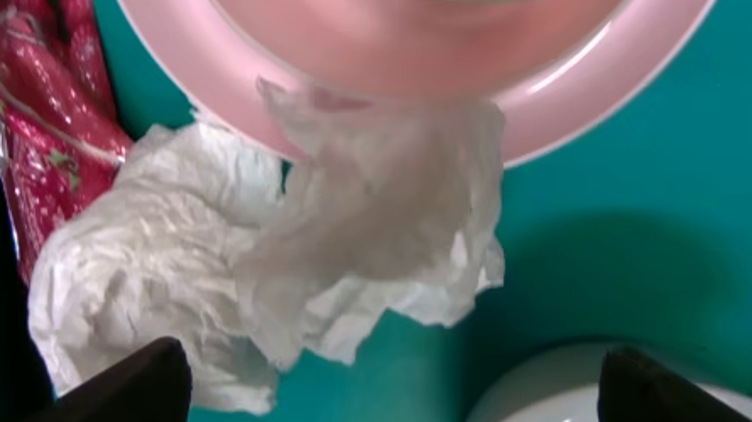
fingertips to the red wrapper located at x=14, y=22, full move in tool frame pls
4.5 in to the left / 1.6 in up / 3.8 in forward
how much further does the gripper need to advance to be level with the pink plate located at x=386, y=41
3.6 in
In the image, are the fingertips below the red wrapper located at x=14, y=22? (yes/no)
yes
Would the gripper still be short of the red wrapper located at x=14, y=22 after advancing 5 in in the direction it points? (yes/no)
no
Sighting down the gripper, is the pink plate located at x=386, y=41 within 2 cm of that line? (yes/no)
no
